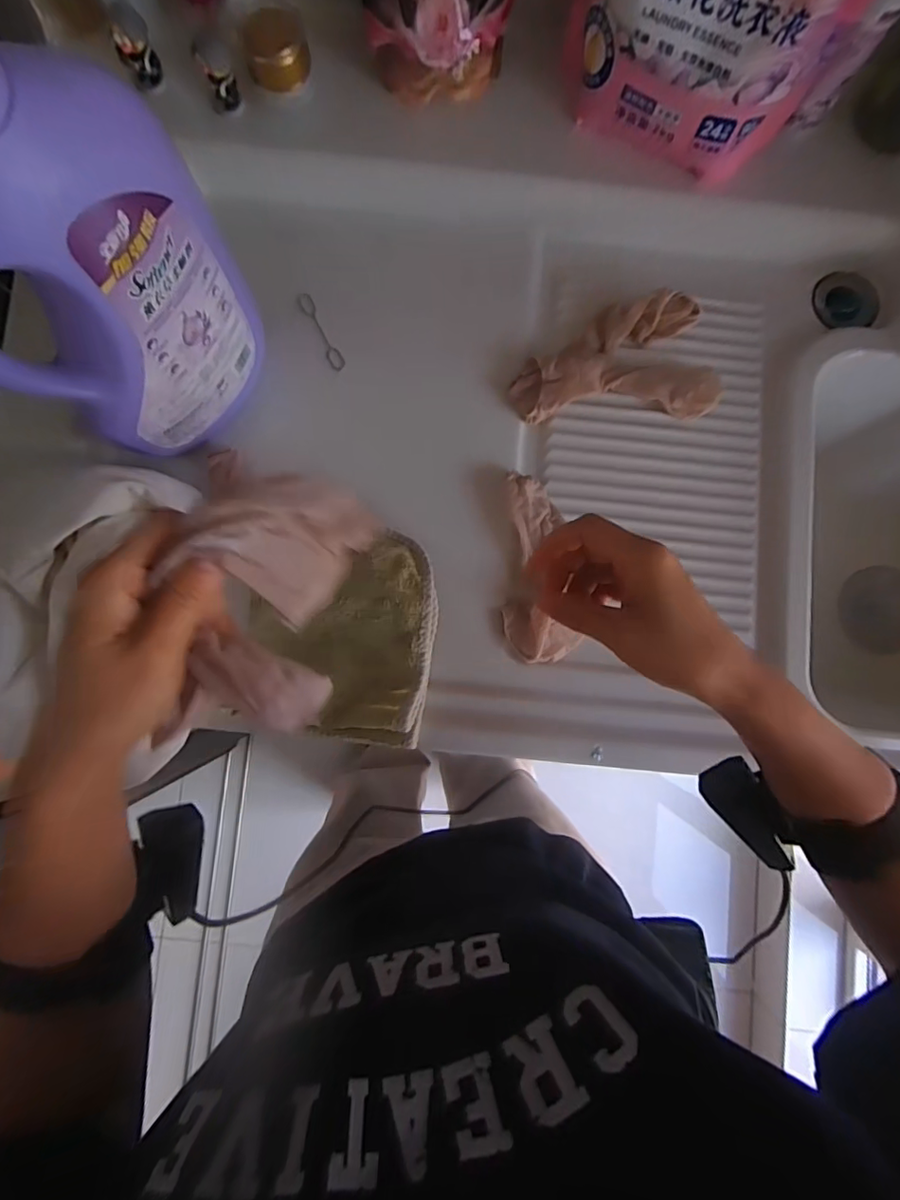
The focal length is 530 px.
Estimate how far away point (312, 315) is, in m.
0.485
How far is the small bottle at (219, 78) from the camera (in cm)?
44.4
